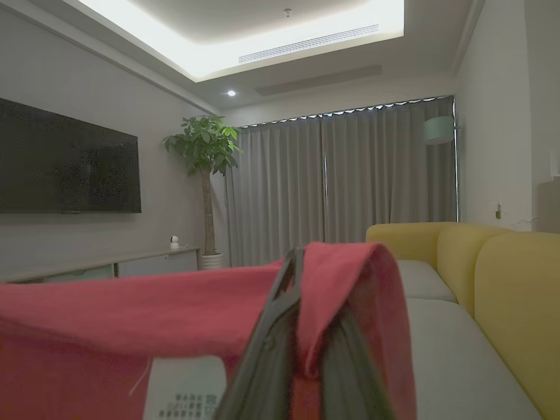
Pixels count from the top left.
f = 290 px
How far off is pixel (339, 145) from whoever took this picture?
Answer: 355.8 centimeters
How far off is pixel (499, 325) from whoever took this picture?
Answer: 86.3 centimeters
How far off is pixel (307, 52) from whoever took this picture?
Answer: 290.7 centimeters
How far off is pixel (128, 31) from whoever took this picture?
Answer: 258.5 centimeters
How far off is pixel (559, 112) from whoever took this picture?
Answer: 122.1 centimeters
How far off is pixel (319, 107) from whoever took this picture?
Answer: 364.5 centimeters
